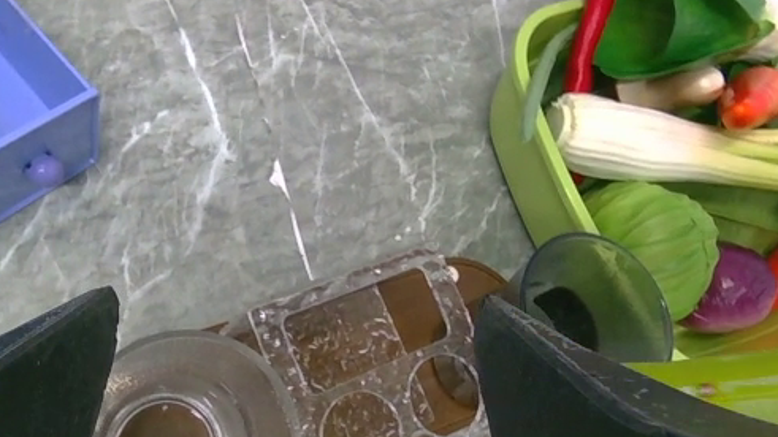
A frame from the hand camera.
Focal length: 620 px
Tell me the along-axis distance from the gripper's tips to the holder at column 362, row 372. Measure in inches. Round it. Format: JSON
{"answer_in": 2}
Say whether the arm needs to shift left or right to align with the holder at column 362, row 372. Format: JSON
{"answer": "right"}
